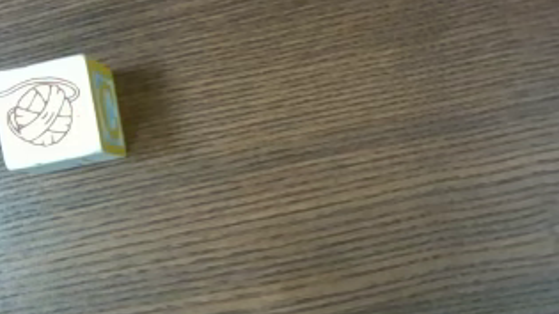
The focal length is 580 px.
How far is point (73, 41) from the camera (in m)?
0.198
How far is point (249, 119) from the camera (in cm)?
19.3
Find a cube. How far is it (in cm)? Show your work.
Pixel: (55, 94)
Endpoints: (47, 62), (67, 167)
Span in the image = √((67 - 47)² + (167 - 62)²) = 107 px
Physical span ≈ 3.1 cm
Depth = focal length · physical span / span in the image = 580 · 3.1 / 107 = 16.8 cm
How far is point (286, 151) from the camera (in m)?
0.192
